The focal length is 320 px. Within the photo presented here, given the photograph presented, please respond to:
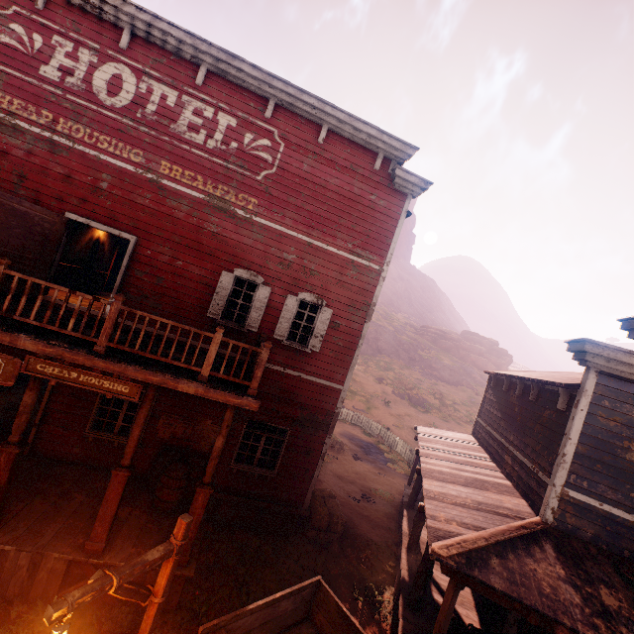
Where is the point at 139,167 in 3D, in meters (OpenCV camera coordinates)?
(-4.83, -4.05, 8.62)

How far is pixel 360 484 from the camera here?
15438mm

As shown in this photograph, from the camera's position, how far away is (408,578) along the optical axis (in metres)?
8.49

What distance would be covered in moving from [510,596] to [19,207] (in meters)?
12.3

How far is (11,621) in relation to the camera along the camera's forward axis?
5.54 meters

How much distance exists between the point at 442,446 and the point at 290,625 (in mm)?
7573

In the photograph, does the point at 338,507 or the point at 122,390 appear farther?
the point at 338,507

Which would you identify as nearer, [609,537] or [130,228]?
[609,537]

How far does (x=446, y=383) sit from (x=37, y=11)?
46679 mm

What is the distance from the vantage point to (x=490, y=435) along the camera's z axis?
11.5 m

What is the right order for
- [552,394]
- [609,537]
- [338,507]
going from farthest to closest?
[338,507]
[552,394]
[609,537]

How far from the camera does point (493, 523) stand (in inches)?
248

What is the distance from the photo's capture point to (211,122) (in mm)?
8961

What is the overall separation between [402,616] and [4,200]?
1313cm

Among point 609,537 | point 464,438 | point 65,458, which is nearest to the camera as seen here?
point 609,537

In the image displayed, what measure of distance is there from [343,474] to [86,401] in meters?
12.0

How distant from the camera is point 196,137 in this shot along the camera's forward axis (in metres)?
8.88

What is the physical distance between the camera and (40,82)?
8.05m

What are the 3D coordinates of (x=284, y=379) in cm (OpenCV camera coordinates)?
(-99, 193, 971)

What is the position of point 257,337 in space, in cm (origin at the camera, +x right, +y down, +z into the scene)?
(-179, 61, 947)

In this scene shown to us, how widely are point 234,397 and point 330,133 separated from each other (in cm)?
824

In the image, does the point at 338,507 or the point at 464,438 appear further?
the point at 464,438

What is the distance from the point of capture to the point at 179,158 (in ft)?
29.0
